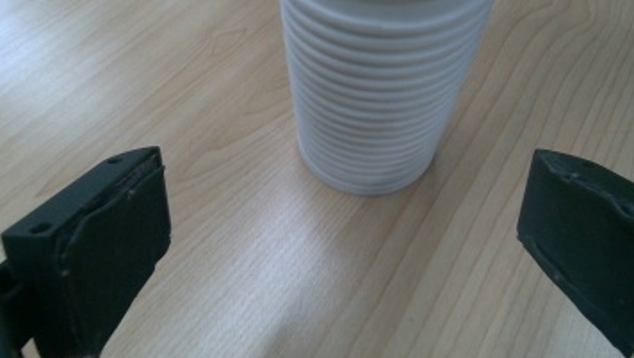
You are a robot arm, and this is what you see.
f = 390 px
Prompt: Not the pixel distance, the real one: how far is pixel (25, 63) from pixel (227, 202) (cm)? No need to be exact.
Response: Approximately 18 centimeters

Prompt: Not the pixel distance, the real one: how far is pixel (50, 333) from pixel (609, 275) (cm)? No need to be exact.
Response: Approximately 10 centimeters

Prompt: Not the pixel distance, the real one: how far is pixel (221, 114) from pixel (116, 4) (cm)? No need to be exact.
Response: Approximately 14 centimeters

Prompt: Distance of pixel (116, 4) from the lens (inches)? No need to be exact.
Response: Approximately 11 inches

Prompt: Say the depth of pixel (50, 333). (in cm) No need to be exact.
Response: Approximately 7 centimeters

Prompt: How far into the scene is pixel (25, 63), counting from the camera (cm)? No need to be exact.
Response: Approximately 25 centimeters

